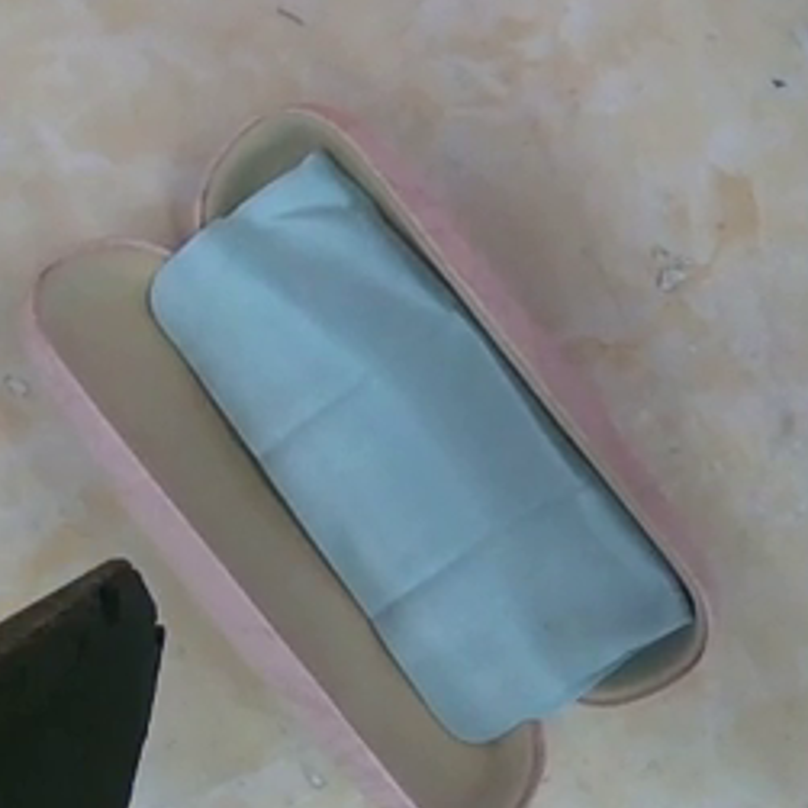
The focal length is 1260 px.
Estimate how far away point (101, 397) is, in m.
0.259
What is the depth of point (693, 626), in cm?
28.1
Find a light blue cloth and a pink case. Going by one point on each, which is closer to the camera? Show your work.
Light blue cloth: pixel (507, 577), depth ≈ 30.3 cm
Pink case: pixel (162, 442), depth ≈ 27.1 cm
Comparison: 27.1 < 30.3
Answer: pink case
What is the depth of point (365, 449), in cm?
30.2
